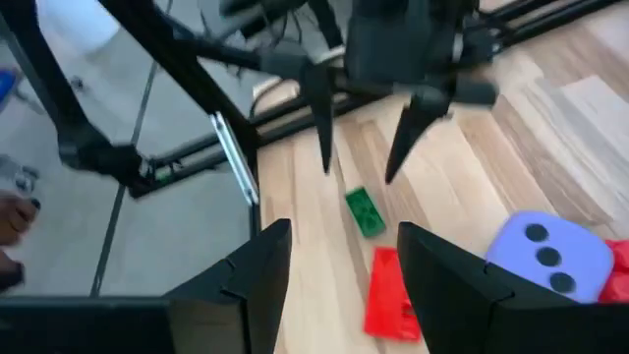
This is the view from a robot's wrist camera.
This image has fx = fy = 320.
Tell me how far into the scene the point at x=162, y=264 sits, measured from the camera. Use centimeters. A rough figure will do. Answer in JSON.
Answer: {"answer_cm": 169}
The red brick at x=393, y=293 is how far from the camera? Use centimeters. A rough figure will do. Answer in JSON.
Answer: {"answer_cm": 34}
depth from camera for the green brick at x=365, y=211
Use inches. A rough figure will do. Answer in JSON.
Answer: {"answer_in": 16}
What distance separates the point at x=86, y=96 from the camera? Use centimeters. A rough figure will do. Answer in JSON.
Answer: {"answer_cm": 329}
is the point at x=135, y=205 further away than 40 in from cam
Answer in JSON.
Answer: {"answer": true}
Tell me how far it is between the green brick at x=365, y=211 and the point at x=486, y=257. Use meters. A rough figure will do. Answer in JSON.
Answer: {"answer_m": 0.16}
